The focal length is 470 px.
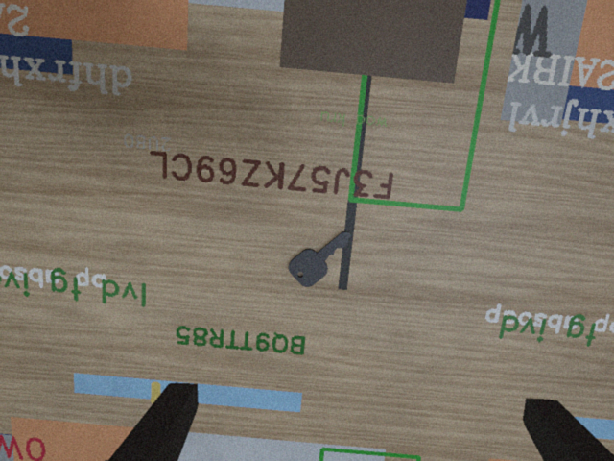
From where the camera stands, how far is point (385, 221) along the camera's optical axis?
31.5cm

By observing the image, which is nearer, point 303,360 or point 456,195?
point 456,195

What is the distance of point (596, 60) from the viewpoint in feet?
0.948

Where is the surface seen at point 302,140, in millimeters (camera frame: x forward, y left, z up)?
(303, 3, 58)

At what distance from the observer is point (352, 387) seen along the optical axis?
34.6 cm

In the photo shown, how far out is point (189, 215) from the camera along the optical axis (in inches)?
12.46

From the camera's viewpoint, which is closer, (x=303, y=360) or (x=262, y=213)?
(x=262, y=213)

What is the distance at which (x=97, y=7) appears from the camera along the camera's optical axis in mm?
286

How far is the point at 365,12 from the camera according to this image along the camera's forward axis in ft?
0.933

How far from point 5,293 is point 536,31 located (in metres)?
0.392

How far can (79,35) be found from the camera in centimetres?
29.0

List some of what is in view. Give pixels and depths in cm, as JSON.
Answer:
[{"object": "key", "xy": [316, 261], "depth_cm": 32.0}]

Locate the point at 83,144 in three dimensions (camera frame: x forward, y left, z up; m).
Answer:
(0.306, 0.145, 0.056)

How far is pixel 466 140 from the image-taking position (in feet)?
0.990

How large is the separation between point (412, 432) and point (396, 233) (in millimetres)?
155

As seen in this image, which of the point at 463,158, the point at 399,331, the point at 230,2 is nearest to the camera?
the point at 230,2

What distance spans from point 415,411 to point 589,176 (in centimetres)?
20.3

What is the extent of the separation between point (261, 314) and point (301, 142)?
4.85 inches
